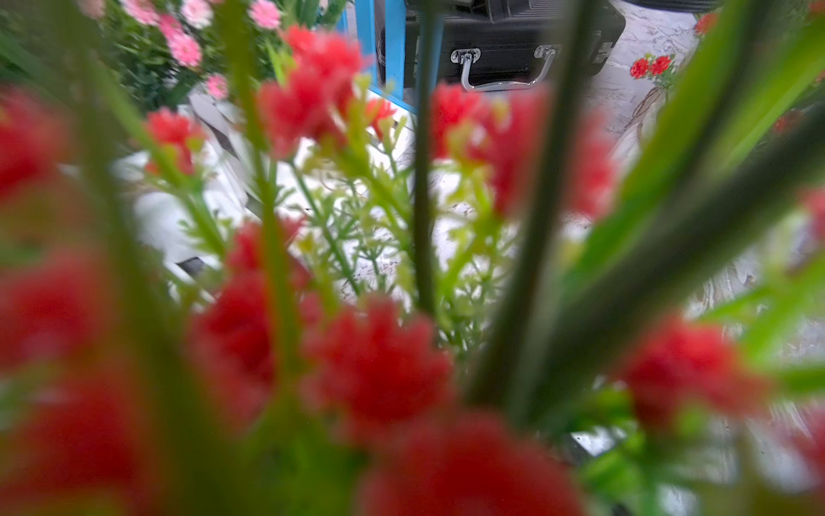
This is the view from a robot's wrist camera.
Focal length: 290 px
**you're the gripper. is the black briefcase less than 200mm from your fingertips?**
no

